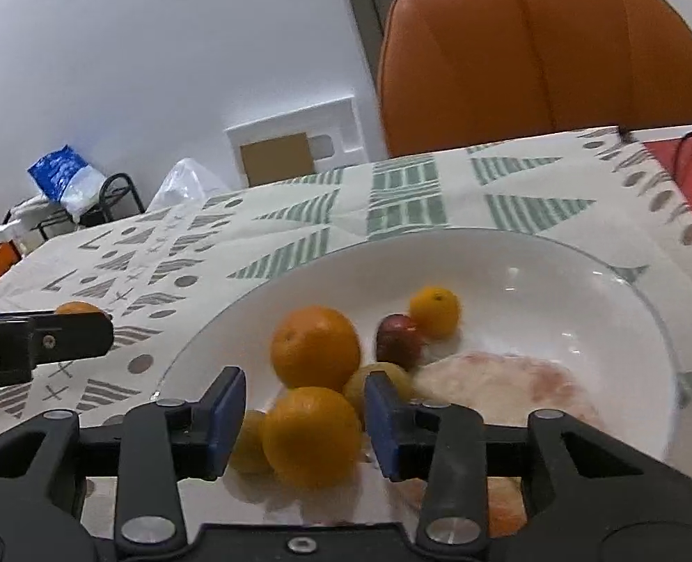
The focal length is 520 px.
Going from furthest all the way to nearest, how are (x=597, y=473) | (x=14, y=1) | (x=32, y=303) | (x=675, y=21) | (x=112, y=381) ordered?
(x=14, y=1) → (x=675, y=21) → (x=32, y=303) → (x=112, y=381) → (x=597, y=473)

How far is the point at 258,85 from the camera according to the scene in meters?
1.642

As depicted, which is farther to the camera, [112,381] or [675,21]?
[675,21]

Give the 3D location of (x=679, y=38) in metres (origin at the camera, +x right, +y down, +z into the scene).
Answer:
(0.454, -0.312, 0.533)

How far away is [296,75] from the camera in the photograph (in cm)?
161.1

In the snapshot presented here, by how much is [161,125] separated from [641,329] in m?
1.875

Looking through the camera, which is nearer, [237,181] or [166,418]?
[166,418]

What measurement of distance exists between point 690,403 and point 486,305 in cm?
10.8

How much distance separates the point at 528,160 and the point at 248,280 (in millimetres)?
241

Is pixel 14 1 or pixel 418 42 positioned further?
pixel 14 1

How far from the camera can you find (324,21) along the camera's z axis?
1.495m

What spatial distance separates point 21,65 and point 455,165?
2043 millimetres

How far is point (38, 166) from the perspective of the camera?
1698mm

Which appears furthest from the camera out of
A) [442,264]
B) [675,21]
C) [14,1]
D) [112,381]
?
[14,1]

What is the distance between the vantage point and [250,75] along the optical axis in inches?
64.03

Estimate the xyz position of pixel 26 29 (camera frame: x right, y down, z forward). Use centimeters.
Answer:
(-125.5, -99.3, 159.6)

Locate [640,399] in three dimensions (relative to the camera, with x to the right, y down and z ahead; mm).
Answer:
(100, 41, 153)

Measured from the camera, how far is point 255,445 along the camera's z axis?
19.0 cm

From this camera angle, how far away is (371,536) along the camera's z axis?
0.059m

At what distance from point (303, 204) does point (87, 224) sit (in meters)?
1.740

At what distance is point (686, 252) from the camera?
0.745 feet

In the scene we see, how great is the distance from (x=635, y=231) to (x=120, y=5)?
184.0 cm

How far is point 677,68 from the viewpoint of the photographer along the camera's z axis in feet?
1.798
